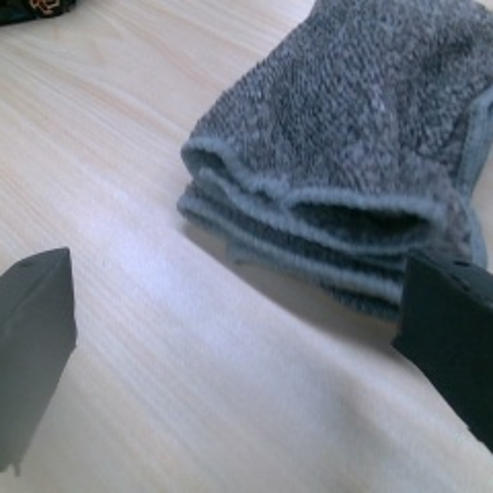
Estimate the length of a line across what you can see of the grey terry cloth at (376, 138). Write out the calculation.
True size ≈ 8.8 cm
Opposite edges: (236, 82), (476, 179)
Size in the image = √((476 - 236)² + (179 - 82)²) = 259 px
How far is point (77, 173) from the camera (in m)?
0.19
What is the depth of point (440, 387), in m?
0.09
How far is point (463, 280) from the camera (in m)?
0.08
